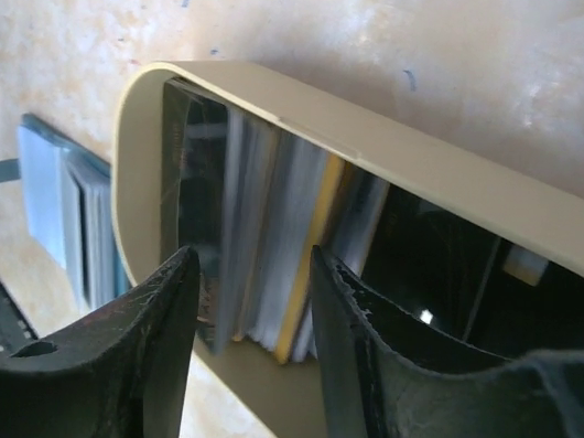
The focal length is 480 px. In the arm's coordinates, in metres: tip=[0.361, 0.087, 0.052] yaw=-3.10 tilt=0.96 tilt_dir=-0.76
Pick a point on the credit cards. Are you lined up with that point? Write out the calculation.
Credit cards: at (273, 220)
Spot straight below the gripper: (258, 254)
Offset right in the picture ~ 0.004 m
Offset up in the picture ~ 0.012 m
Picture right, in the arm's axes = (cos(yaw), sin(yaw)) = (cos(-3.10), sin(-3.10)) = (-0.999, -0.042)
Picture up, in the arm's axes = (-sin(yaw), cos(yaw)) = (0.042, -0.999)
Move = offset right * picture right + offset up * picture up = 0.004 * (-0.999, -0.042) + 0.012 * (0.042, -0.999) = (-0.003, -0.012) m
Target = tip + move = (0.361, 0.087) + (-0.003, -0.012) = (0.358, 0.075) m
Length of the move = sqrt((-0.003)**2 + (-0.012)**2) = 0.012 m
Lined up (within 0.02 m)? 0.012 < 0.02, so yes
